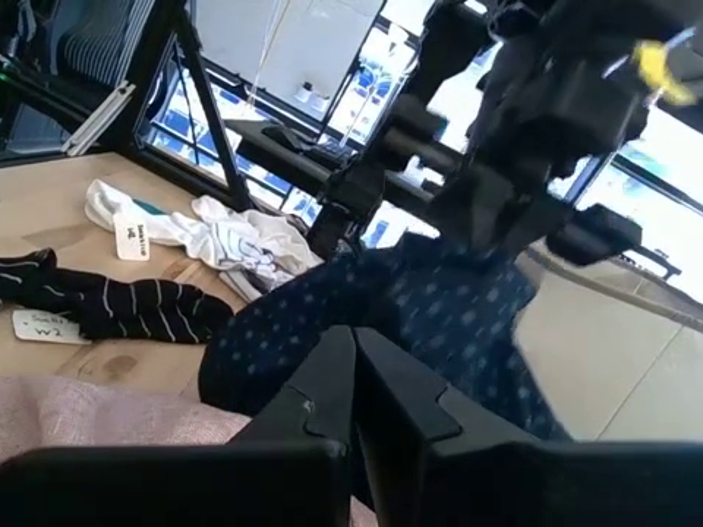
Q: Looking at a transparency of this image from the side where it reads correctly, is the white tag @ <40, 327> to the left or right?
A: left
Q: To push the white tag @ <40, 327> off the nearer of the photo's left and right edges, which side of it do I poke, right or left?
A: right
